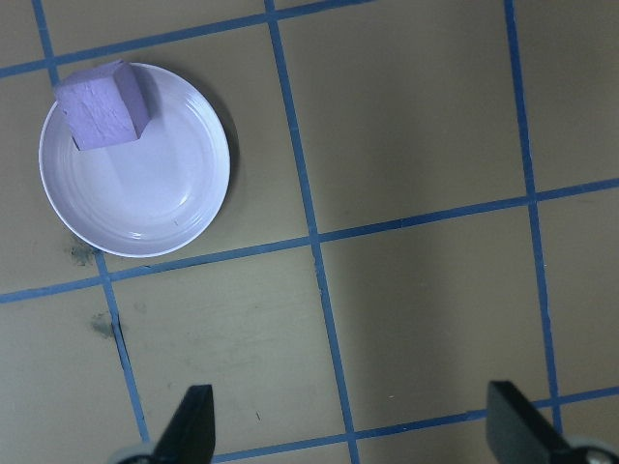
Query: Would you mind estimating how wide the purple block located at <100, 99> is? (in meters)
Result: 0.075 metres, roughly.
